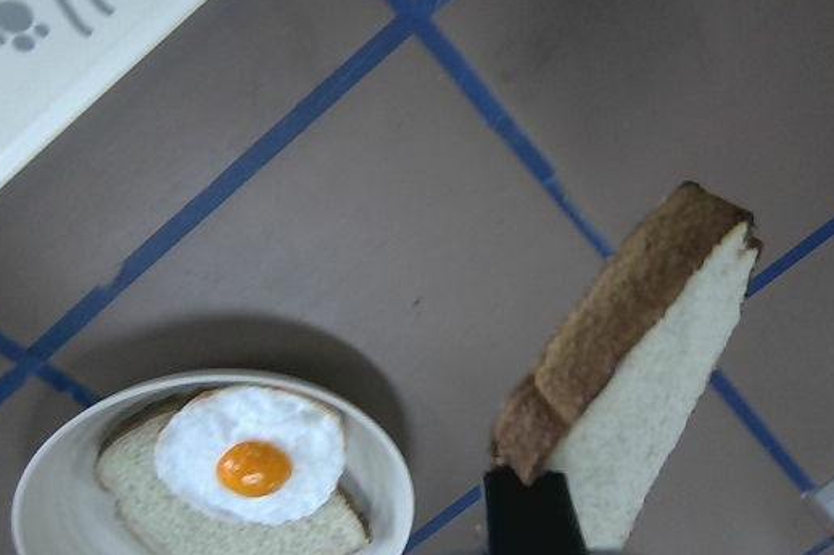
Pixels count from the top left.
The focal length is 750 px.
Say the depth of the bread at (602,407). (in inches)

Around 6.1 in

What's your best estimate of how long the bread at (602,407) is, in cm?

Around 7.2 cm

